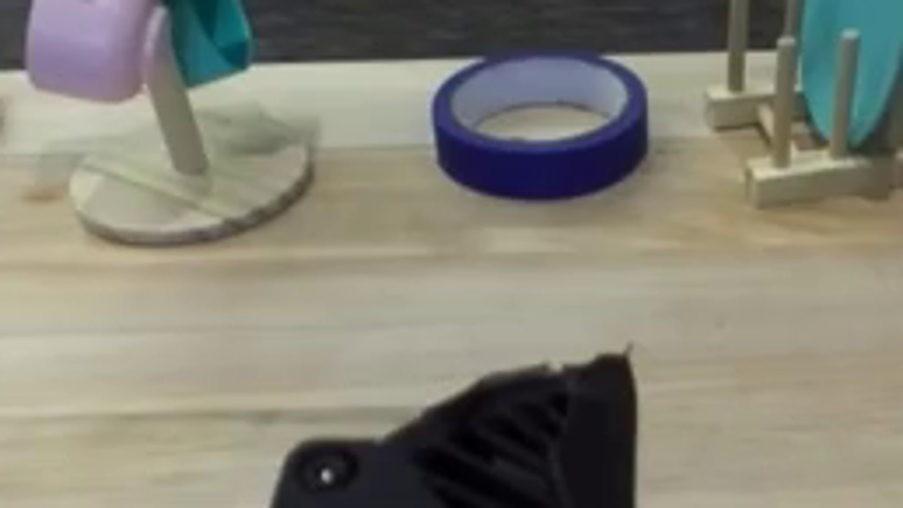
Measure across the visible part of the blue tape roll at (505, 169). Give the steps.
True span ≈ 9.2 cm
Opposite edges: (435, 126), (645, 126)
Span in the image = 645 - 435 = 210 px
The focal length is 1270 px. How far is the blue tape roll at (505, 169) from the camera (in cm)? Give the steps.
Distance from the camera = focal length · true span / span in the image = 1270 · 9.2 / 210 = 55.6 cm
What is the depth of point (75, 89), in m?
0.479
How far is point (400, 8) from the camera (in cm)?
281.3
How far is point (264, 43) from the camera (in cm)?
268.0
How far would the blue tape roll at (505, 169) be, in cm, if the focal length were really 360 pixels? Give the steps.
Distance from the camera = focal length · true span / span in the image = 360 · 9.2 / 210 = 15.8 cm
